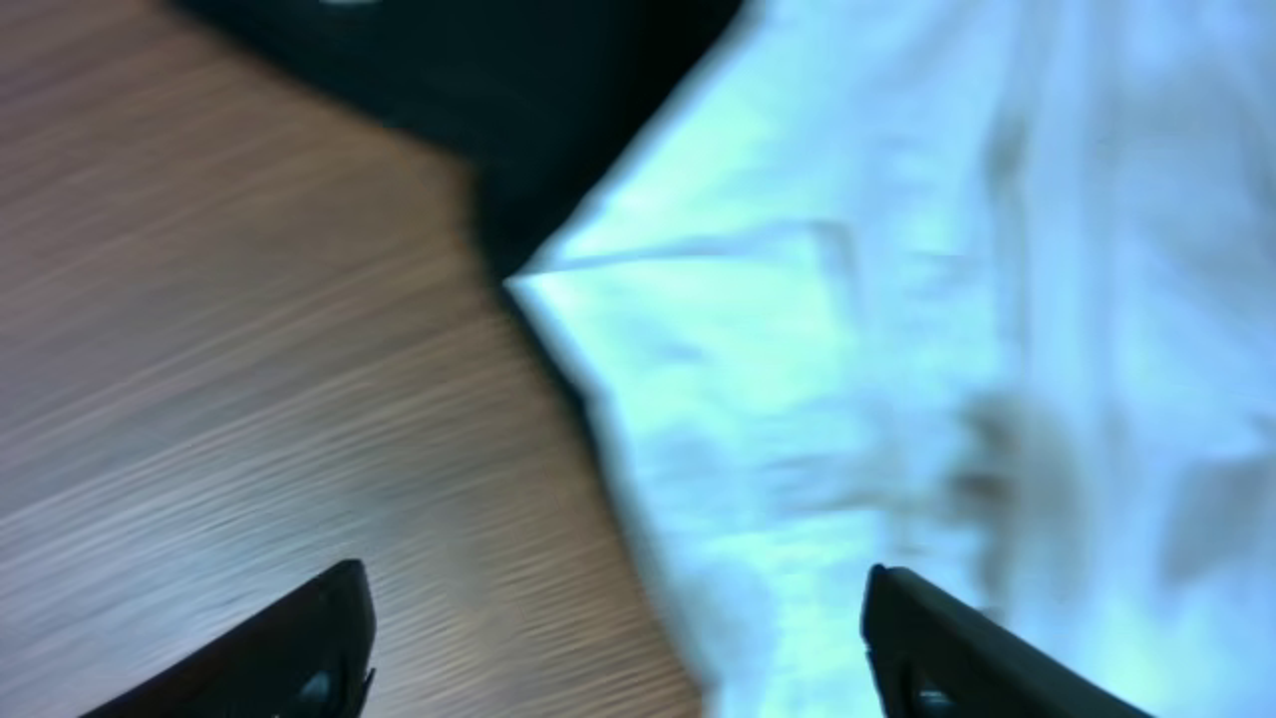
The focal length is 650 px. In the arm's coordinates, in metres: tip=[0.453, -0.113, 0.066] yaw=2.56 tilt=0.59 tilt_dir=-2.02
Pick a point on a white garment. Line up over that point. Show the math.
White garment: pixel (772, 567)
Going straight down, the gripper lands at: (658, 536)
Error right in the picture ≈ 0.028 m
Error up in the picture ≈ -0.007 m
Picture right, in the arm's axes = (cos(yaw), sin(yaw)) = (cos(2.56), sin(2.56)) = (-0.836, 0.549)
Picture up, in the arm's axes = (-sin(yaw), cos(yaw)) = (-0.549, -0.836)
Move = error right · picture right + error up · picture up = 0.028 · (-0.836, 0.549) + (-0.007) · (-0.549, -0.836) = (-0.020, 0.021) m
Target = tip + move = (0.453, -0.113) + (-0.020, 0.021) = (0.433, -0.092) m
Distance to move = √((-0.020)² + 0.021²) = 0.029 m
Lined up before moving (within 0.02 m)? 0.029 ≥ 0.02, so no
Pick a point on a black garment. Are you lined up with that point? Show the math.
Black garment: pixel (521, 82)
Going straight down, the gripper lands at: (658, 536)
Error right in the picture ≈ -0.038 m
Error up in the picture ≈ 0.123 m
Picture right, in the arm's axes = (cos(yaw), sin(yaw)) = (cos(2.56), sin(2.56)) = (-0.836, 0.549)
Picture up, in the arm's axes = (-sin(yaw), cos(yaw)) = (-0.549, -0.836)
Move = error right · picture right + error up · picture up = -0.038 · (-0.836, 0.549) + 0.123 · (-0.549, -0.836) = (-0.036, -0.124) m
Target = tip + move = (0.453, -0.113) + (-0.036, -0.124) = (0.417, -0.237) m
Distance to move = √((-0.036)² + (-0.124)²) = 0.129 m
Lined up (within 0.02 m)? 0.129 ≥ 0.02, so no
